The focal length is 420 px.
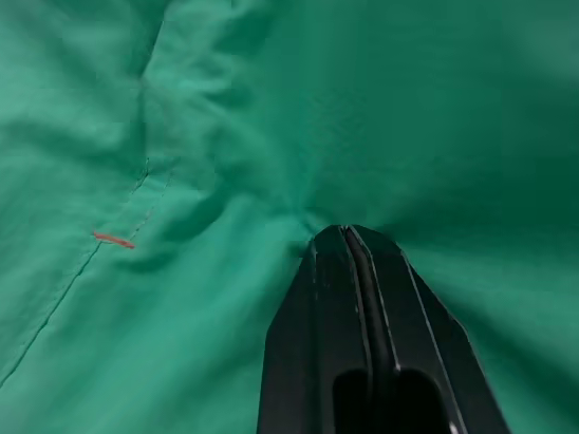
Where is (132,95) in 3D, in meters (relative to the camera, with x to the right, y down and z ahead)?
(-0.040, -0.031, 0.105)

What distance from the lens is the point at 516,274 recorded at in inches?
3.12

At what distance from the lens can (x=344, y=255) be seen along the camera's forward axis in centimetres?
7.6

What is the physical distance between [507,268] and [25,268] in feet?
0.32

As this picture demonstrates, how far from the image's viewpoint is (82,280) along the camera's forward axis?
3.41 inches

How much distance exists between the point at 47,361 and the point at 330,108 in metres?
0.08

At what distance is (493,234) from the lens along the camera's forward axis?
84 mm

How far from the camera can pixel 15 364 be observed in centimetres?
7.9

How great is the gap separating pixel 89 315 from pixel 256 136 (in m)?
0.05

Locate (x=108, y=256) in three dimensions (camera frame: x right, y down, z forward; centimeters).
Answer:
(-3.9, 0.8, 9.0)

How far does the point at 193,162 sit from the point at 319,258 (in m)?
0.04

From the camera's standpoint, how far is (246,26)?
10.3 centimetres

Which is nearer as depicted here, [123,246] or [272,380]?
[272,380]

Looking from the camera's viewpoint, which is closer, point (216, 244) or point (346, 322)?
point (346, 322)

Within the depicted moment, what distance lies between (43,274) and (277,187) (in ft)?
0.18

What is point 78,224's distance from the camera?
9.3cm

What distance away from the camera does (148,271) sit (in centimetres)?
9.2

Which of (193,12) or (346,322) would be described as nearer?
(346,322)

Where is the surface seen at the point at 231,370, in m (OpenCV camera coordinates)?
(-0.011, 0.029, 0.080)

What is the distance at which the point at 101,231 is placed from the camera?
93 mm

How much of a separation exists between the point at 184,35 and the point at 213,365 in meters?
0.08
